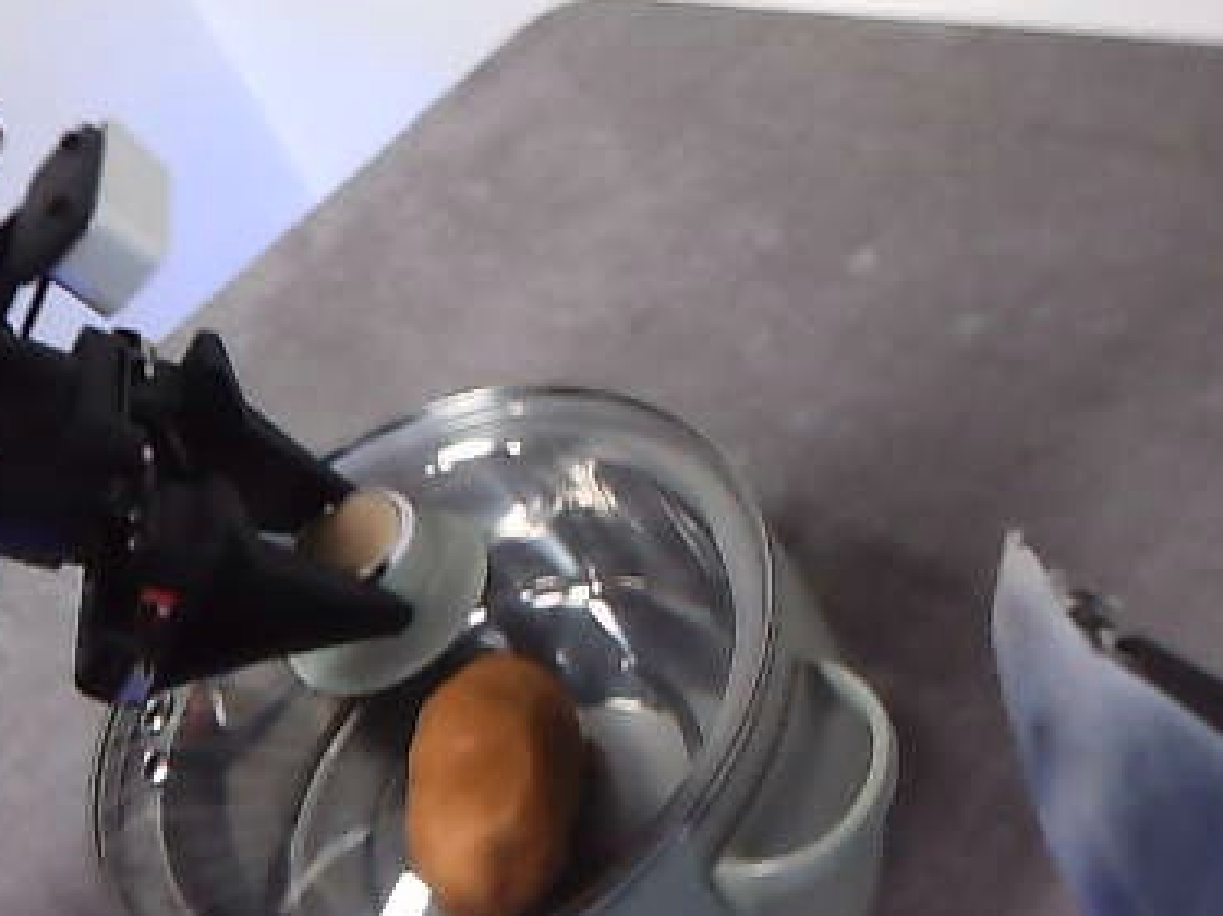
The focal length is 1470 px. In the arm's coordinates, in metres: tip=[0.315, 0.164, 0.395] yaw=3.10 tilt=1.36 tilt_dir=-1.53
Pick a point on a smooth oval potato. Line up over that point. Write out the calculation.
Smooth oval potato: pixel (498, 780)
Going straight down, the gripper lands: below the image
Gap right in the image ≈ -0.086 m
Gap up in the image ≈ 0.189 m
Image right, in the arm's axes = (cos(yaw), sin(yaw)) = (cos(3.10), sin(3.10)) = (-0.999, 0.042)
Image up, in the arm's axes = (-sin(yaw), cos(yaw)) = (-0.042, -0.999)
Move = gap right × image right + gap up × image up = -0.086 × (-0.999, 0.042) + 0.189 × (-0.042, -0.999) = (0.078, -0.192) m
New position = tip + move = (0.315, 0.164) + (0.078, -0.192) = (0.393, -0.028) m
Length of the move = √(0.078² + (-0.192)²) = 0.207 m
Lined up to begin with (within 0.02 m)? 0.207 ≥ 0.02, so no
